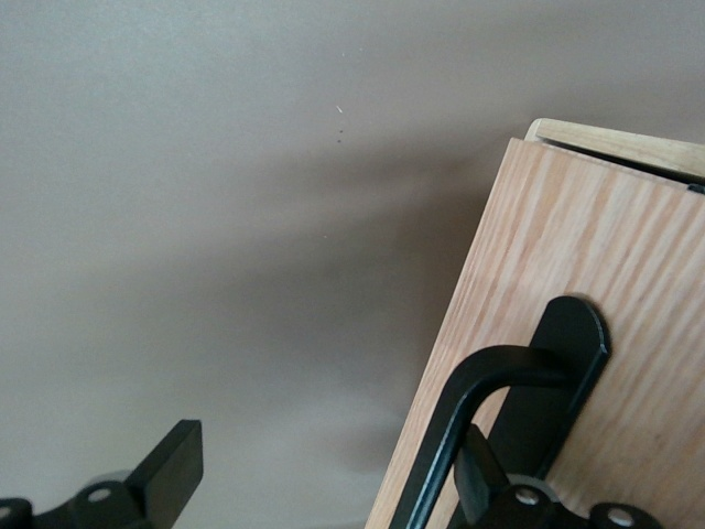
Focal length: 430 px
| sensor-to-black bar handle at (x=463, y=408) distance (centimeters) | 13.2 |
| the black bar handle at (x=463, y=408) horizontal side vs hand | right |
